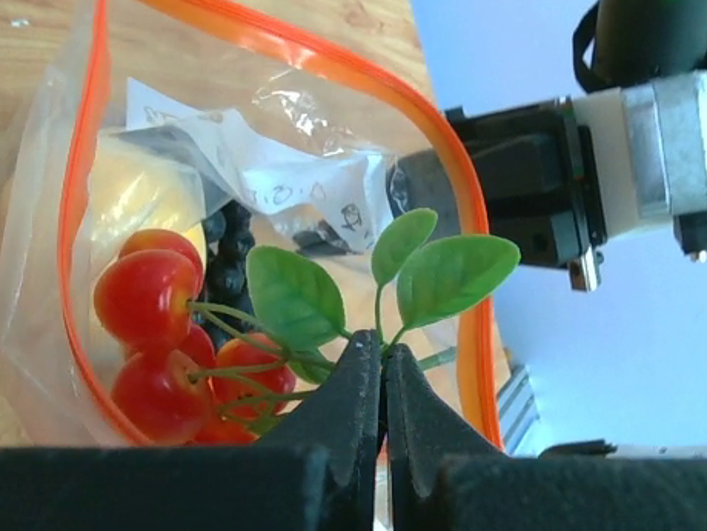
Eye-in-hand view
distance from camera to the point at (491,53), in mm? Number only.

761

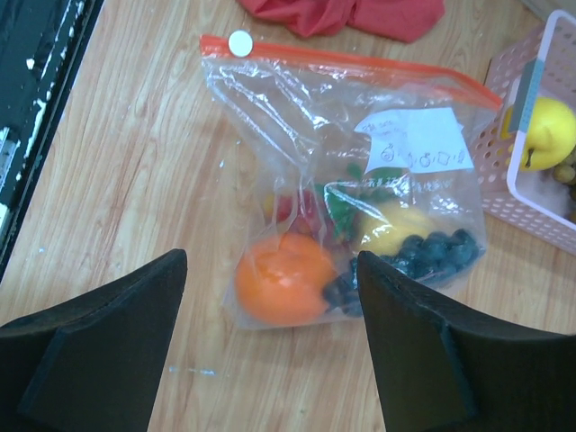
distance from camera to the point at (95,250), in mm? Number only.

294

